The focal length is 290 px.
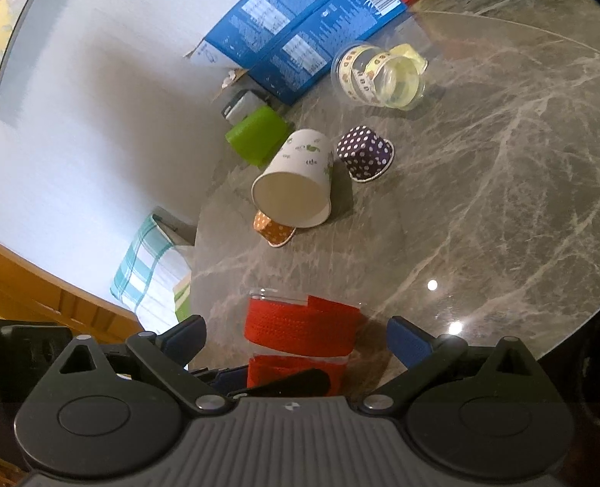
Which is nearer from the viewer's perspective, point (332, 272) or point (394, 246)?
point (394, 246)

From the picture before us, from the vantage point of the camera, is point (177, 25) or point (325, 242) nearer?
point (325, 242)

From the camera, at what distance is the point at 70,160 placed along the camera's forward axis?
2.217 feet

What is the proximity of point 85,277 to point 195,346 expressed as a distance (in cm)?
128.6

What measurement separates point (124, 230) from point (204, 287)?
0.711 metres

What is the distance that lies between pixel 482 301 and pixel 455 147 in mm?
122

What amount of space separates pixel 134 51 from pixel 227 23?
38.9 centimetres

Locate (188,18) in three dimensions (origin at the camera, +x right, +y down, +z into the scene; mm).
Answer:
(-279, -573, 513)

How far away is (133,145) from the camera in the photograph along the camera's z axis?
71.3 cm

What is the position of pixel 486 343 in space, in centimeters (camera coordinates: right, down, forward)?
(9.8, 5.1, 12.0)

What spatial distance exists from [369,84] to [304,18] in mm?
280

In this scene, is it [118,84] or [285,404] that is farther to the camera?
[118,84]

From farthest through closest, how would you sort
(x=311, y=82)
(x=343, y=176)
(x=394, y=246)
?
1. (x=311, y=82)
2. (x=343, y=176)
3. (x=394, y=246)

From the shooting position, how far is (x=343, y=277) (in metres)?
0.217

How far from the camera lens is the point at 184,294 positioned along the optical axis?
2.045 ft

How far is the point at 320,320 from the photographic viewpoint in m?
0.146

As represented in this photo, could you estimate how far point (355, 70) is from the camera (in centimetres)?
23.0

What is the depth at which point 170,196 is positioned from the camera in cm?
85.3

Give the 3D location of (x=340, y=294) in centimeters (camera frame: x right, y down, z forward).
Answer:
(3.1, 3.8, 21.2)

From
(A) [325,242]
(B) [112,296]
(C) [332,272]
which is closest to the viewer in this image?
(C) [332,272]

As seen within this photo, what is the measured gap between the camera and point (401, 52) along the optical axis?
0.246 m

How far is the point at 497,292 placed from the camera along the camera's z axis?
127 mm

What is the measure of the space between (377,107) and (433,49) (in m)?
0.116
